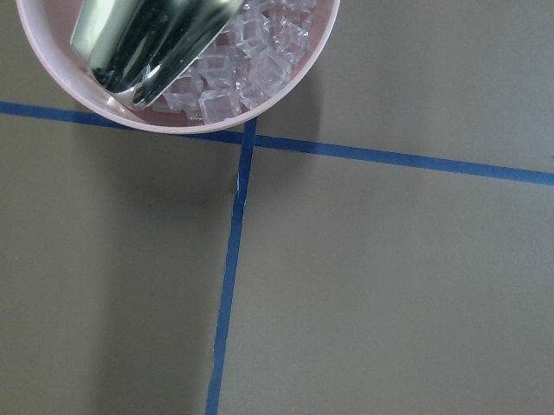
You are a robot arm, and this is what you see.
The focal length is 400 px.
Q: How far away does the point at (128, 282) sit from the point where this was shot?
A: 33.7 cm.
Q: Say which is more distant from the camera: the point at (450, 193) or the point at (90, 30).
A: The point at (450, 193).
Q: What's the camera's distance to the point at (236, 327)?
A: 33.7 cm.
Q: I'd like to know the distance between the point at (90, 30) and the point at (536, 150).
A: 36.0 cm.
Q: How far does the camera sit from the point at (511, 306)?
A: 33.8 cm.
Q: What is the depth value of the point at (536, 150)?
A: 34.0 cm.
